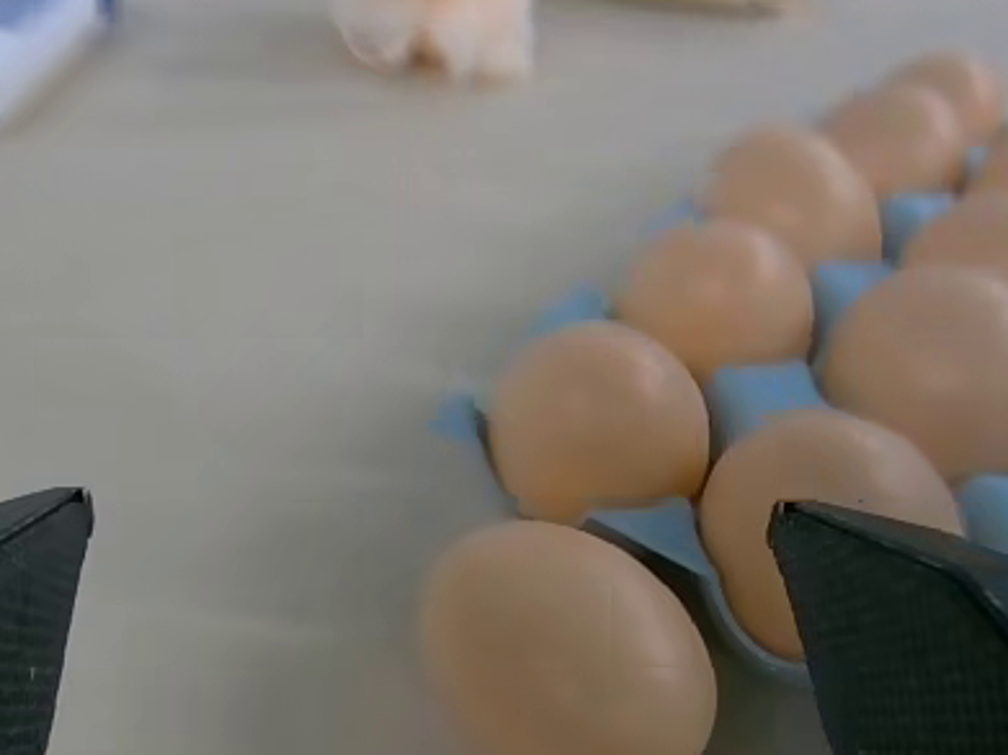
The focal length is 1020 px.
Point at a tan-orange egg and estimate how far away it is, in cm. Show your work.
Location: (596, 410)
Opposite edges: (491, 443), (699, 395)
Size in the image = sqrt((699 - 491)^2 + (443 - 395)^2) = 213 px
True size: about 3.7 cm
Depth = focal length * true size / size in the image = 1020 * 3.7 / 213 = 17.7 cm
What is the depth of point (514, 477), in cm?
18.3
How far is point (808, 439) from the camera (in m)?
0.15
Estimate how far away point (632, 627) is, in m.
0.15
